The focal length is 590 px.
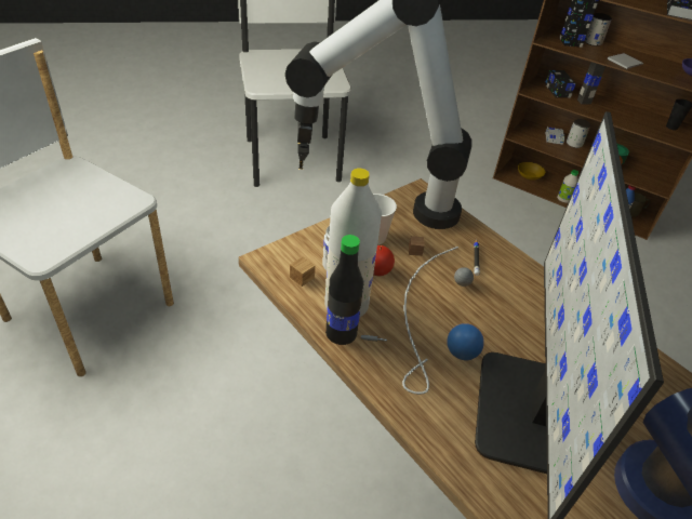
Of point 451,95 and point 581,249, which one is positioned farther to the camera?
point 451,95

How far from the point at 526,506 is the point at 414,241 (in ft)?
1.905

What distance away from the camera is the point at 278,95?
2383 mm

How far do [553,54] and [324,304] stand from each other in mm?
1992

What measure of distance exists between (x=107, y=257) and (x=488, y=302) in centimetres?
161.4

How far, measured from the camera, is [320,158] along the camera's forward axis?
2.881 metres

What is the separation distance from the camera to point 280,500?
1.627m

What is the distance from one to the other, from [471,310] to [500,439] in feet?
0.958

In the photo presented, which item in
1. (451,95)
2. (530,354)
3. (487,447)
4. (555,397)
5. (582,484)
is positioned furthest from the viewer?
(451,95)

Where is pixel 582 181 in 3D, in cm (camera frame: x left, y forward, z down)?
(-38.5, 96.2, -12.8)

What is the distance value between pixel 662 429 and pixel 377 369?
454 mm

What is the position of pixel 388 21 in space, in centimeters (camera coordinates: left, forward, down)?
(-8.0, 111.0, -44.8)

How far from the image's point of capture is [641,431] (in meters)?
1.006

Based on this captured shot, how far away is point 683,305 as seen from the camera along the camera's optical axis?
230.5 centimetres

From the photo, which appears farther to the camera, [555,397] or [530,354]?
[530,354]

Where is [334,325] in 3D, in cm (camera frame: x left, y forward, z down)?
(2.1, 106.8, 12.0)

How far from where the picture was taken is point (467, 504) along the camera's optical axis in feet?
2.923

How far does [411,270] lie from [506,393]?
0.339m

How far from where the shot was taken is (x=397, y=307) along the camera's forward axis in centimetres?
117.8

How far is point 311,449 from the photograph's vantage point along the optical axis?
1.746 m

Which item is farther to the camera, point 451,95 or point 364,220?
point 451,95

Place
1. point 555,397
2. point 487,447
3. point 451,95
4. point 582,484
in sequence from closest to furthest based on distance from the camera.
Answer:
1. point 582,484
2. point 555,397
3. point 487,447
4. point 451,95

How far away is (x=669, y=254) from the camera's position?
99.51 inches
